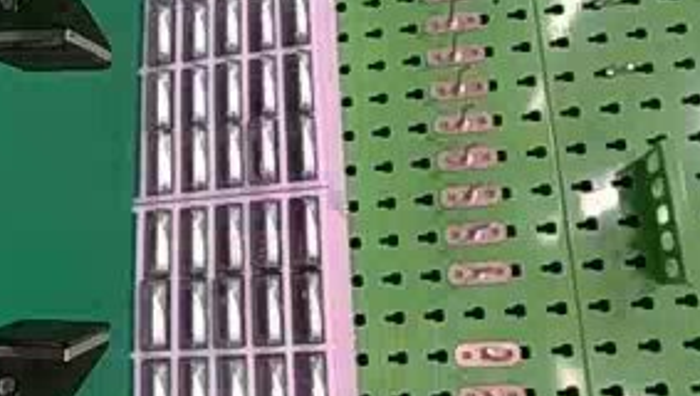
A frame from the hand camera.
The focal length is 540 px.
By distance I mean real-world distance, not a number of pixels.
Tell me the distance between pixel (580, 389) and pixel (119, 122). ~618 mm
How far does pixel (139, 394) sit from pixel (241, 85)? ~358 mm
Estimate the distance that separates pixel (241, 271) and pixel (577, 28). ~545 mm
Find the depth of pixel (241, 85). ~615 mm
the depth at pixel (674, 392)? ~621 mm
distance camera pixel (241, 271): ~570 mm
